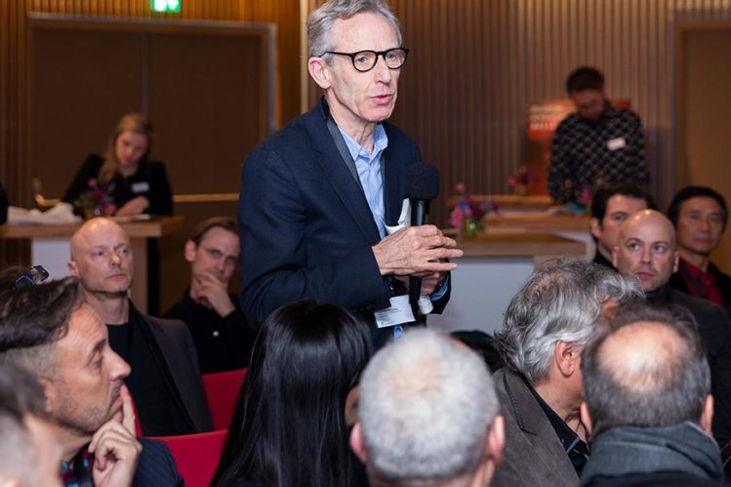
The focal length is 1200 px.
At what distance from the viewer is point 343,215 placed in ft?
9.36

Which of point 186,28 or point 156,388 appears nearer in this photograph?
point 156,388

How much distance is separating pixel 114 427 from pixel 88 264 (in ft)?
6.67

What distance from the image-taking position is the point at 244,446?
2480mm

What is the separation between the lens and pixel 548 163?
10.3 metres

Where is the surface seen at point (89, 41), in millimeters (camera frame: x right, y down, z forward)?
(-2270, -1660, 9843)

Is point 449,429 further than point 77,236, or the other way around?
point 77,236

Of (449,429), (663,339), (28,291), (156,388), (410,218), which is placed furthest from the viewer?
(156,388)

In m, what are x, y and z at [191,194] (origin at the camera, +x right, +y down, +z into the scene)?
(-1.49, -0.42, 10.28)

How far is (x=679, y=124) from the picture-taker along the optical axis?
10.2 m

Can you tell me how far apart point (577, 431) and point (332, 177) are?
2.71ft

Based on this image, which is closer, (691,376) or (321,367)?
(691,376)

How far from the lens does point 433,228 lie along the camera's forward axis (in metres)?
2.64

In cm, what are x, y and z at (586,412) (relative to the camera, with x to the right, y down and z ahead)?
(37, 28, 203)

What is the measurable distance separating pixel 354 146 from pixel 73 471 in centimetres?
101

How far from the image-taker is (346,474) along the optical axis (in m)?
2.45

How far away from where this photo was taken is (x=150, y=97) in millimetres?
10159

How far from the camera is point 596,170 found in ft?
28.9

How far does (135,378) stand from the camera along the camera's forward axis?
4.05 m

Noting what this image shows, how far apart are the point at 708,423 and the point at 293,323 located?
0.87 m

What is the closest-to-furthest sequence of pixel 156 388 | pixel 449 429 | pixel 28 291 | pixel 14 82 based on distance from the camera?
pixel 449 429 < pixel 28 291 < pixel 156 388 < pixel 14 82

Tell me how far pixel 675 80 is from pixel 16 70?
546cm

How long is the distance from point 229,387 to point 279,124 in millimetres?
6444
